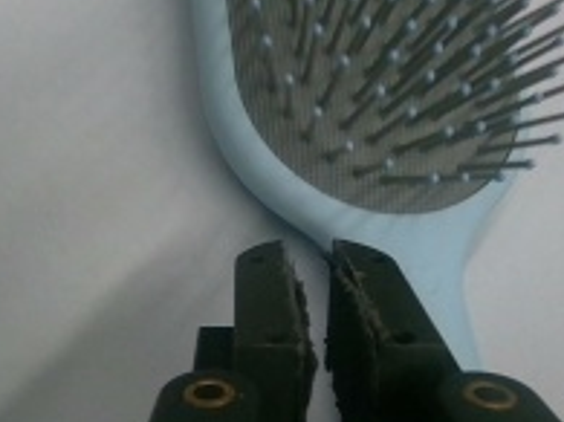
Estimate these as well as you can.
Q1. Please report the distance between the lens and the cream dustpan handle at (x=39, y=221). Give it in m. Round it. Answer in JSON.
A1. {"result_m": null}

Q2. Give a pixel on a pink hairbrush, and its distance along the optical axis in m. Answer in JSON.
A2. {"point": null, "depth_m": null}

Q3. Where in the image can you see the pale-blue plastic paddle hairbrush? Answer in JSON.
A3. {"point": [394, 50]}

